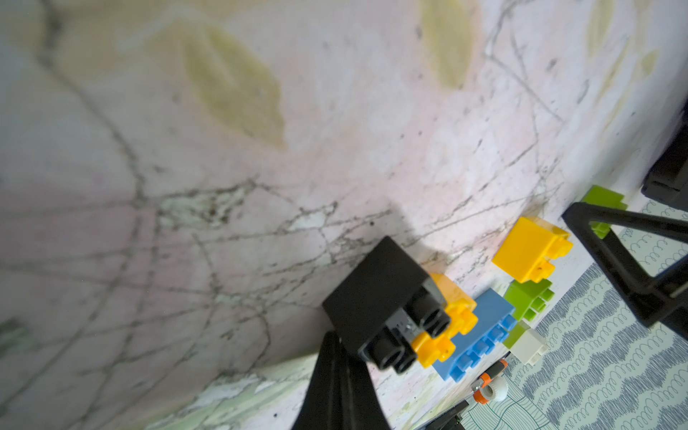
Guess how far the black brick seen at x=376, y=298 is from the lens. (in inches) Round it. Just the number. 3
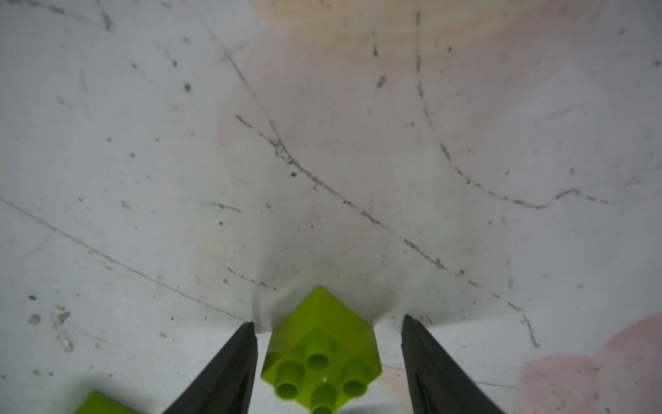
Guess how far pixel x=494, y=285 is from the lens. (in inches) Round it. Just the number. 4
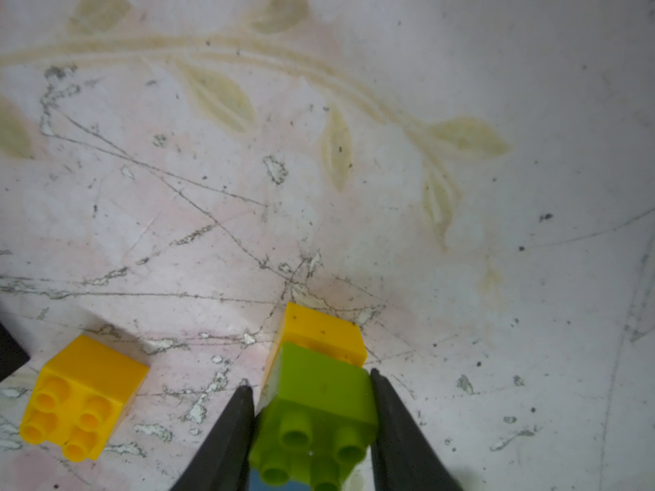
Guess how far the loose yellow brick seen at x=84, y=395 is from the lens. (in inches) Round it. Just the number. 4
